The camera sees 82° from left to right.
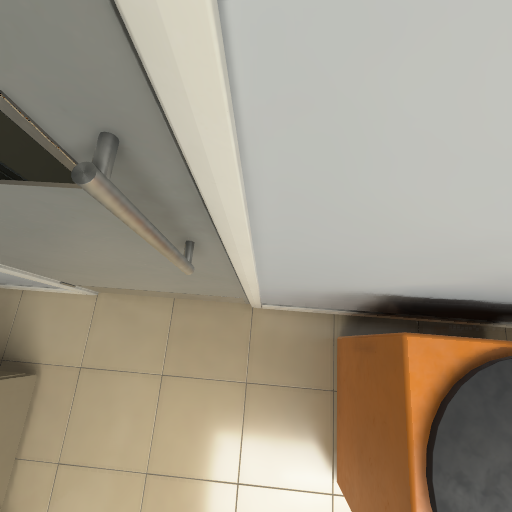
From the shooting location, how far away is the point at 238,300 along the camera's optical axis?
135.1 centimetres

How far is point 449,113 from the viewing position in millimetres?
213

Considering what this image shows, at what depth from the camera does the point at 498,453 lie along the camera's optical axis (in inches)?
24.31

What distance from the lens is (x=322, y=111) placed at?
220 mm

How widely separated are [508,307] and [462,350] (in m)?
0.414

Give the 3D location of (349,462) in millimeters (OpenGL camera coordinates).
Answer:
(344, -759, -1076)

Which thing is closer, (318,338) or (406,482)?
(406,482)

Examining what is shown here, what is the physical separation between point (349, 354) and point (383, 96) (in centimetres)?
112.7

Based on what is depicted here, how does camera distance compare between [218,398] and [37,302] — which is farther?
[37,302]

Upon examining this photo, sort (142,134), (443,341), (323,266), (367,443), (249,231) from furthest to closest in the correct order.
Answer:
(367,443), (443,341), (323,266), (249,231), (142,134)

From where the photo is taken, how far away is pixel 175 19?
15.1cm

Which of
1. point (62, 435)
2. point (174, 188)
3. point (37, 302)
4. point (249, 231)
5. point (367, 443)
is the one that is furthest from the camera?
point (37, 302)

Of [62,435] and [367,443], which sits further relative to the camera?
[62,435]

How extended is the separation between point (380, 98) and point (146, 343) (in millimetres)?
1481

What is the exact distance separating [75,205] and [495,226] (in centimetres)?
58.8

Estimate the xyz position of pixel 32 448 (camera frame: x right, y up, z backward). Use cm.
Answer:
(-101.1, -87.1, -132.5)

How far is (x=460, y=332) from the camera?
4.583 ft

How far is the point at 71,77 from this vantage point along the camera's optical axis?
212mm

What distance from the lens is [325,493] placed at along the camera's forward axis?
123.8 centimetres

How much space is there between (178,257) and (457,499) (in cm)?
74.0

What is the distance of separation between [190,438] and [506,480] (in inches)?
44.65

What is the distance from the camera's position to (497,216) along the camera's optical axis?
0.358m

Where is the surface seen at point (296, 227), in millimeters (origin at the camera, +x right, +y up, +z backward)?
(62, 43, -444)
